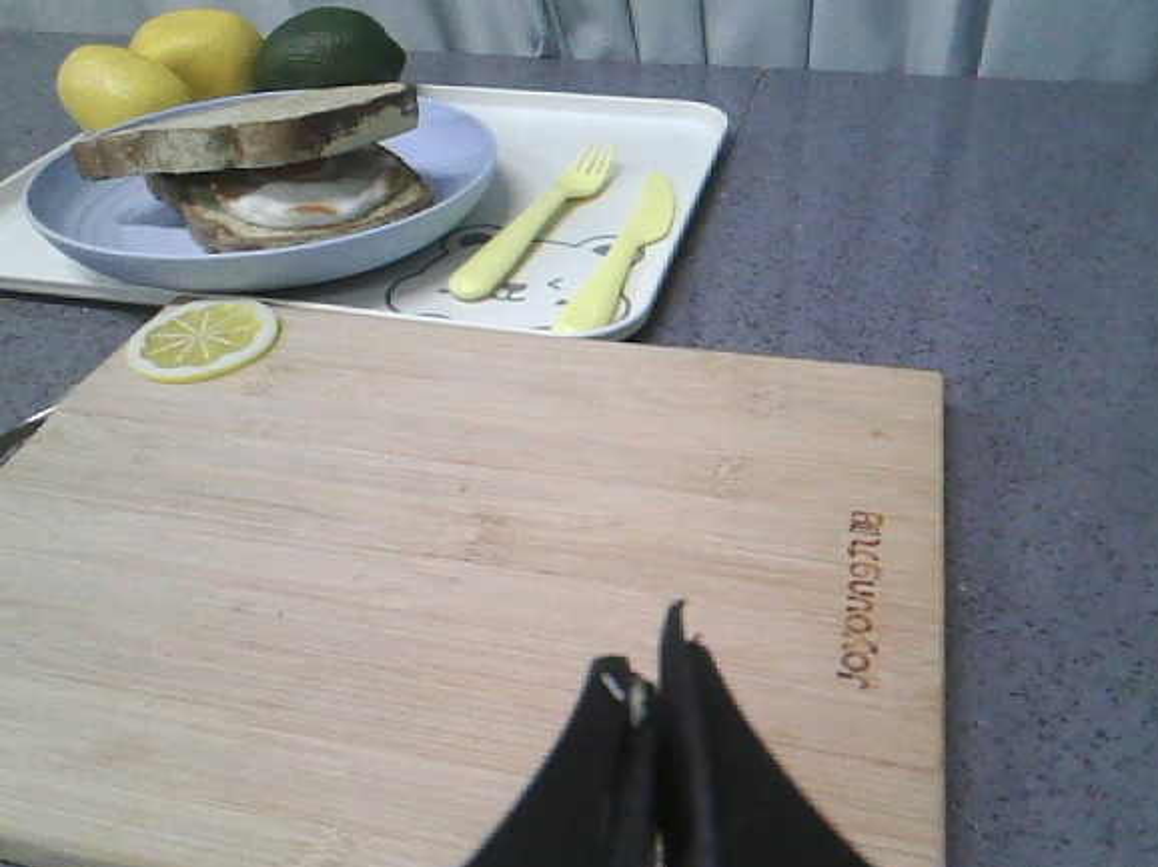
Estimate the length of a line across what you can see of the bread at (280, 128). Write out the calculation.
True size ≈ 16.2 cm
Endpoints: (73, 155), (417, 111)
Apparent size = √((417 - 73)² + (155 - 111)²) = 347 px
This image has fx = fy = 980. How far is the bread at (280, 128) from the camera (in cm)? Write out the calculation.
Distance = focal length × true size / apparent size = 980 × 16.2 / 347 = 45.8 cm
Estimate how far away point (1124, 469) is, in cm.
35.6
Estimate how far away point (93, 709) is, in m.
0.27
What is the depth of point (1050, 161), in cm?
55.6
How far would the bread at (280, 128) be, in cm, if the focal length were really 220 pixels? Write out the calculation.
Distance = focal length × true size / apparent size = 220 × 16.2 / 347 = 10.3 cm
